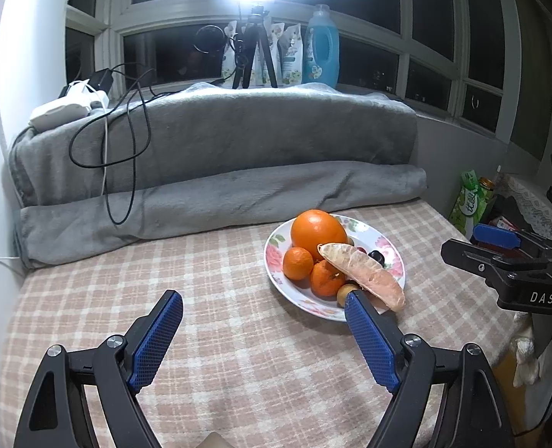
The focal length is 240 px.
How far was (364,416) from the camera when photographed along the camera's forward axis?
0.150 m

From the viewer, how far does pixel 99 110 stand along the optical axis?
0.276 m

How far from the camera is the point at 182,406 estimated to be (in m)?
0.151

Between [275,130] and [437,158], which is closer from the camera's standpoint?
[275,130]

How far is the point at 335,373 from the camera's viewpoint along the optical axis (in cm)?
19.0

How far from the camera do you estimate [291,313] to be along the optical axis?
0.251 m

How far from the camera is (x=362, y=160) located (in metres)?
0.448

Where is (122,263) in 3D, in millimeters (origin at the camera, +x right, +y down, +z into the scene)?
(-222, 56, 288)

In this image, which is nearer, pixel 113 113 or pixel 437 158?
pixel 113 113

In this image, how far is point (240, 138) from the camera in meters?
0.350

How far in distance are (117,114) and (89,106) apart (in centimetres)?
8.4

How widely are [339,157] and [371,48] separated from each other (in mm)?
1150

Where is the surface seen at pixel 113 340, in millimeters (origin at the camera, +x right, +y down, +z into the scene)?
(-58, 42, 62)

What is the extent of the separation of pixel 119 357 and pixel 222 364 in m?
0.165

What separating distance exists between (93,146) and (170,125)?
13.1cm

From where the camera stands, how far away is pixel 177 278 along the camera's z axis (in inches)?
11.04

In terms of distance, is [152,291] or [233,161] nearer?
[152,291]

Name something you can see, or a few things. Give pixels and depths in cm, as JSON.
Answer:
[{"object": "floral plate", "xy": [393, 260], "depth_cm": 28.4}, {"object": "peeled pomelo wedge", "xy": [364, 273], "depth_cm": 23.3}]
